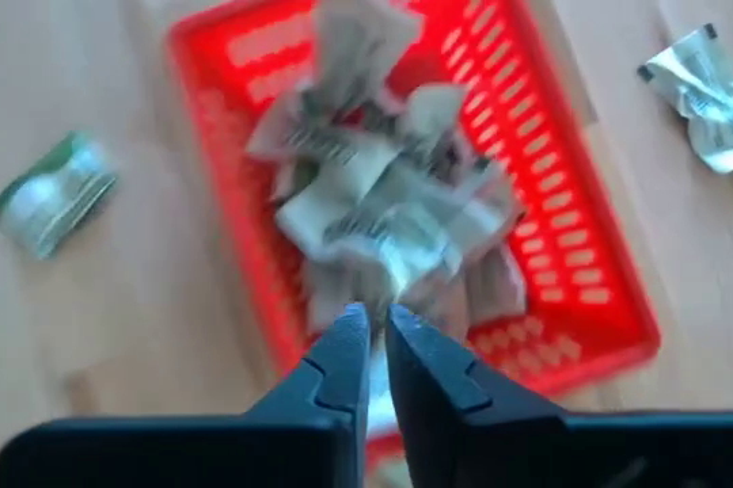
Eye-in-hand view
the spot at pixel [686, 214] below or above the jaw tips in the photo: above
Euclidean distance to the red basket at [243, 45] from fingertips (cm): 11.1
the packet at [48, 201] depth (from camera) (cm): 19.3
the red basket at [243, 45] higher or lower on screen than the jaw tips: higher
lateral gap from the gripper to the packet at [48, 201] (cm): left by 13.8
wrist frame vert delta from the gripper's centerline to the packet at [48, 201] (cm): up by 0.7
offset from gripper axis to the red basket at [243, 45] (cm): left by 4.4 and up by 6.8
